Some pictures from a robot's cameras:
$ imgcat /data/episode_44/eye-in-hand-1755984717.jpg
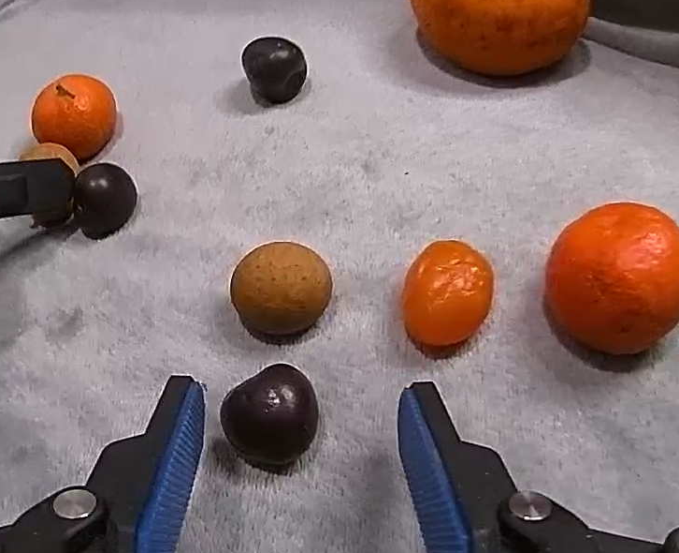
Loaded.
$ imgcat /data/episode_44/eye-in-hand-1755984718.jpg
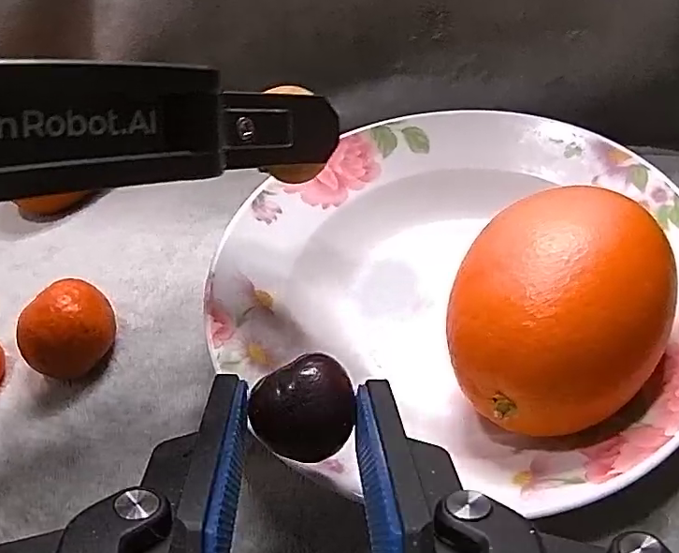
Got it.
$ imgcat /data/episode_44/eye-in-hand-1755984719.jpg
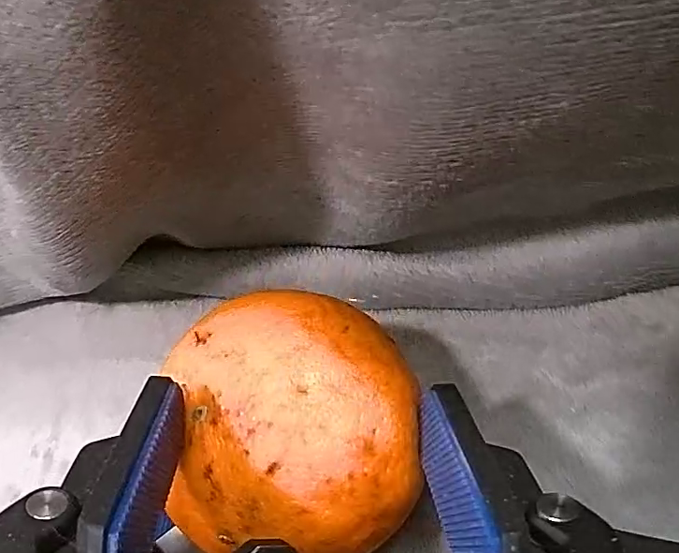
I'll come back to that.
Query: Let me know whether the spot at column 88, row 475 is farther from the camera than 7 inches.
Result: no
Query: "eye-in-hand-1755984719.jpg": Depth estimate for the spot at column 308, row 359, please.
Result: Close to 4.9 inches.
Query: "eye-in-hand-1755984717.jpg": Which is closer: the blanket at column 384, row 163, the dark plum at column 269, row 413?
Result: The dark plum sits closer.
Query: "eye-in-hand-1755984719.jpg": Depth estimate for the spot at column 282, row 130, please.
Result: Close to 5.4 inches.
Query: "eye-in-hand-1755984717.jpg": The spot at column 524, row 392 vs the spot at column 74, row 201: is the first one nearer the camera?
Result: yes
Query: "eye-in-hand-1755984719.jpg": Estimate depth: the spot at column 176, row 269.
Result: About 8.9 inches.
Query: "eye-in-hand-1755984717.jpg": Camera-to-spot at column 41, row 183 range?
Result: It's roughly 6.9 inches from the lens.
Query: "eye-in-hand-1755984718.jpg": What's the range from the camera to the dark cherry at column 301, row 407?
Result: Looks like 4.6 inches.
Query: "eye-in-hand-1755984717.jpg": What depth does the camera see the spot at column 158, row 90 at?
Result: That's 9.3 inches.
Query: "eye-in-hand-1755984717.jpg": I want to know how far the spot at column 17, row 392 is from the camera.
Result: Depth: 5.9 inches.
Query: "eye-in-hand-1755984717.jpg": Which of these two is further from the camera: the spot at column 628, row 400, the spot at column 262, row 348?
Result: The spot at column 262, row 348, I'd say.
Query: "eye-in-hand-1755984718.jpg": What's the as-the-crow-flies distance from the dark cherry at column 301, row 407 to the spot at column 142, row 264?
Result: approx 6.3 inches
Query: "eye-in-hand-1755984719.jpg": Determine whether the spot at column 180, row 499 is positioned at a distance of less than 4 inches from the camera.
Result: no
